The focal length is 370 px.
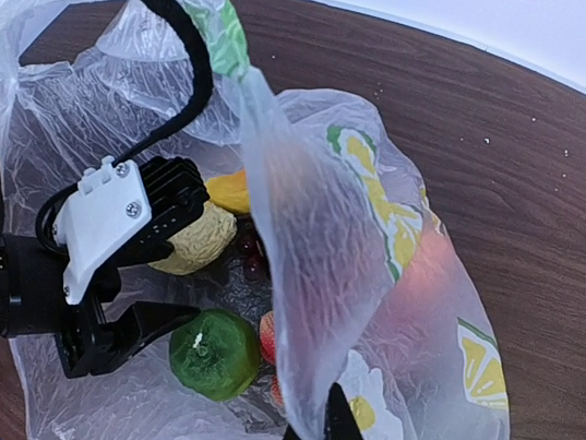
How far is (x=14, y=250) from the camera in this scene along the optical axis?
0.523ft

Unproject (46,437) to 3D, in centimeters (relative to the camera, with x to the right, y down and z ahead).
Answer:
(-25.3, 22.1, 27.5)

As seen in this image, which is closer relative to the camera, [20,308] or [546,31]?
[20,308]

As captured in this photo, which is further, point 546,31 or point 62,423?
point 546,31

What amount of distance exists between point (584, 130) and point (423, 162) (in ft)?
0.821

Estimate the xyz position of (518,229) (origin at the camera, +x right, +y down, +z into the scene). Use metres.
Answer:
(0.229, 0.012, 0.329)

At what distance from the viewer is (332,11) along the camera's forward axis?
471mm

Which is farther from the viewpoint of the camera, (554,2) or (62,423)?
(554,2)

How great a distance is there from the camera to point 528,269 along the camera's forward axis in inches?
12.29

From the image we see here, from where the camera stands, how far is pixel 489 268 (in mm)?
317

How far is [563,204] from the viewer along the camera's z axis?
1.094 ft

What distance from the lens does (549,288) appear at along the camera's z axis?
0.302m

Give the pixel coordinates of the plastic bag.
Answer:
(314, 271)

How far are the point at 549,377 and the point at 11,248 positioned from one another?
0.427 metres

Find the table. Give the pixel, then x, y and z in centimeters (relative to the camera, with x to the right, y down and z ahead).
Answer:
(533, 193), at (25.9, -2.6, 34.2)

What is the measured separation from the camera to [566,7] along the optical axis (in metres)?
0.326

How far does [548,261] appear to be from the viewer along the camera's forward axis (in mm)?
313

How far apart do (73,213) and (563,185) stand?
46.0 cm

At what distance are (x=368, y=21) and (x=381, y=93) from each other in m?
0.142
